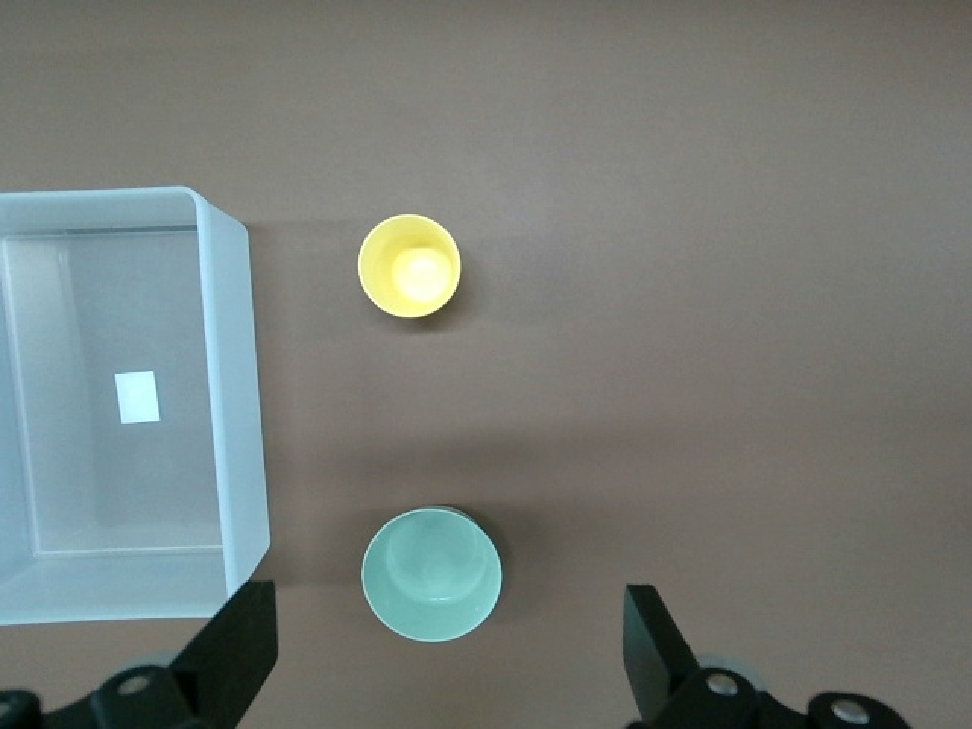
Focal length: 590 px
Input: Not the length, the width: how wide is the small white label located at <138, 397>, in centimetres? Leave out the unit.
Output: 3.5
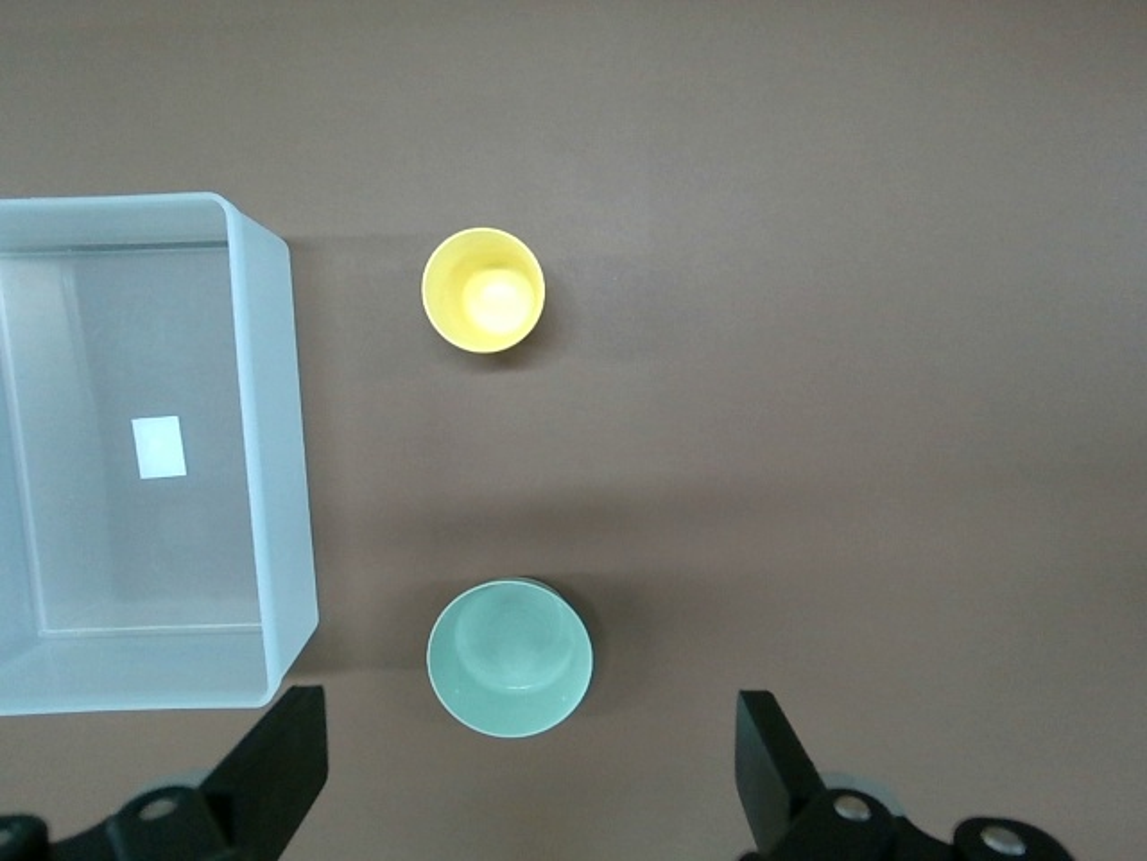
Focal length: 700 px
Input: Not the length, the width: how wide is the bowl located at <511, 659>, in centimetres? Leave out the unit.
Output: 12.3
